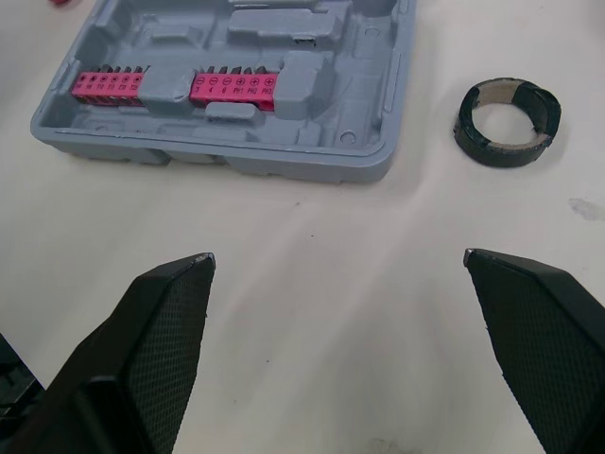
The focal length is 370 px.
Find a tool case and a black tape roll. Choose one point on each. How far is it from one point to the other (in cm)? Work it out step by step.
Tool case: pixel (263, 87), depth ≈ 19.4 cm
Black tape roll: pixel (536, 101), depth ≈ 17.7 cm
Difference across the image ≈ 13.3 cm
Depth difference = 19.4 − 17.7 = 1.7 cm
Straight-line distance = √(difference across the image² + depth difference²) = √(13.3² + 1.7²) = 13.4 cm
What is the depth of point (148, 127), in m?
0.214
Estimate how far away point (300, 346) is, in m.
0.157
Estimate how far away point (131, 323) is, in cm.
6.3
